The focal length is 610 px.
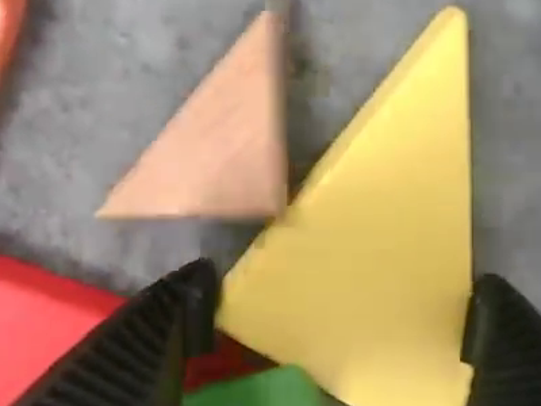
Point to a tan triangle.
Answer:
(211,149)

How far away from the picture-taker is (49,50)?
0.347 feet

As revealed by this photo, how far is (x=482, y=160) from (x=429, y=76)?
0.085ft

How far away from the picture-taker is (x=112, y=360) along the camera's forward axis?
96mm

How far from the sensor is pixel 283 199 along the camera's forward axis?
0.11 m

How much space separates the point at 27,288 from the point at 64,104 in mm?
36

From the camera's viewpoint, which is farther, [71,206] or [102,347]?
[71,206]

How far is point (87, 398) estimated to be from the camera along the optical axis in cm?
8.9

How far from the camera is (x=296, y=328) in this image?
0.12 m

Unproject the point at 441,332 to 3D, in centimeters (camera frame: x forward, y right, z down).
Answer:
(11.8, 3.2, 2.4)

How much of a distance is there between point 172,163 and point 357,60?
1.47 inches

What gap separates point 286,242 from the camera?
0.362ft

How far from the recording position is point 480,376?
0.316 ft

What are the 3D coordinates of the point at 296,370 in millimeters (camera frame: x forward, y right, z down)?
(122, 5, 33)

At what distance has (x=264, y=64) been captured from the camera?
0.10m

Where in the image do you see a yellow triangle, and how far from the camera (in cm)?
[372, 252], 11.1 cm

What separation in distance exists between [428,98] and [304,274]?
3.8cm
